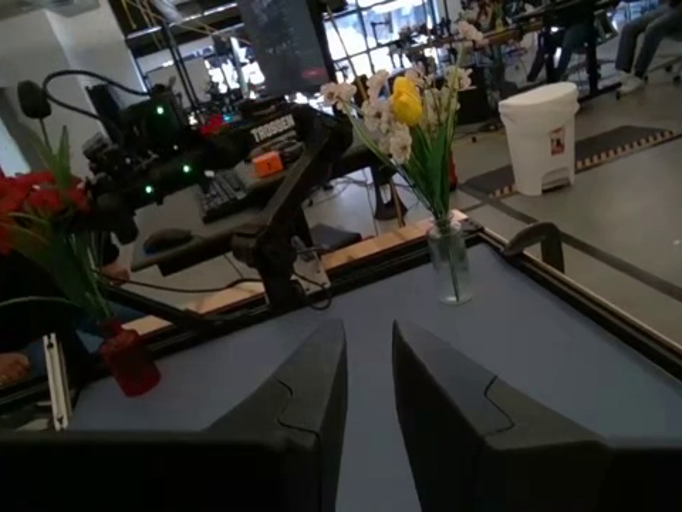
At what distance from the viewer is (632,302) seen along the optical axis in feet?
6.301

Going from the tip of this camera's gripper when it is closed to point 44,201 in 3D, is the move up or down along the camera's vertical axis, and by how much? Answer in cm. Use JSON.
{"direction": "up", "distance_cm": 8.7}

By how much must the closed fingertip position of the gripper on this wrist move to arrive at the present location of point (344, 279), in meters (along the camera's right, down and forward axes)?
(-0.002, 0.023, 0.714)

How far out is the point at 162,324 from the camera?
0.830 m

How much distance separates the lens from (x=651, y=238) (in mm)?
2308

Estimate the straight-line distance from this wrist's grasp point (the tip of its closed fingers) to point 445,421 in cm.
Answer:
4.2

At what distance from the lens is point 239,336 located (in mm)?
771

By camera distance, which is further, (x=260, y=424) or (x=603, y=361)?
(x=603, y=361)

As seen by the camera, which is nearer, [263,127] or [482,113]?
[263,127]

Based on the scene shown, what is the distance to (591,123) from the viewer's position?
13.339ft

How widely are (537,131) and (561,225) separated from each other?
2.100 ft

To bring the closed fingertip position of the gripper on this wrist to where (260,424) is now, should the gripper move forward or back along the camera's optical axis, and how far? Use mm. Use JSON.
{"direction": "back", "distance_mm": 49}

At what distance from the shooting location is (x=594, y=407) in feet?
1.535

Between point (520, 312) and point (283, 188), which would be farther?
point (283, 188)

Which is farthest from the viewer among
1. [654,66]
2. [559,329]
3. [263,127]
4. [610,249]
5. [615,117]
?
[654,66]

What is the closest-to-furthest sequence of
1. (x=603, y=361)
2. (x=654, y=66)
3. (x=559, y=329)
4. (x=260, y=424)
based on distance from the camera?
1. (x=260, y=424)
2. (x=603, y=361)
3. (x=559, y=329)
4. (x=654, y=66)

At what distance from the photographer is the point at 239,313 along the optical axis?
804 millimetres

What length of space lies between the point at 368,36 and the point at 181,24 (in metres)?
1.785

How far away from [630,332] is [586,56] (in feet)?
15.822

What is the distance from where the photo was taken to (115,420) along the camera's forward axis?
25.66 inches

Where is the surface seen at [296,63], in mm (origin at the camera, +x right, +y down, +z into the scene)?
(-118, -499, 1196)

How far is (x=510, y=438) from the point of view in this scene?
2.23 inches

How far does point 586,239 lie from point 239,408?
2.726 meters

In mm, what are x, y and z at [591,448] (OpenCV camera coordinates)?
(20, 15, 37)

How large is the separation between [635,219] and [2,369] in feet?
9.161

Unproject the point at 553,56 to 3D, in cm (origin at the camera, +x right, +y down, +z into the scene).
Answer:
(203.3, -191.8, 448.2)

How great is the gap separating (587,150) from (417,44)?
198.0 cm
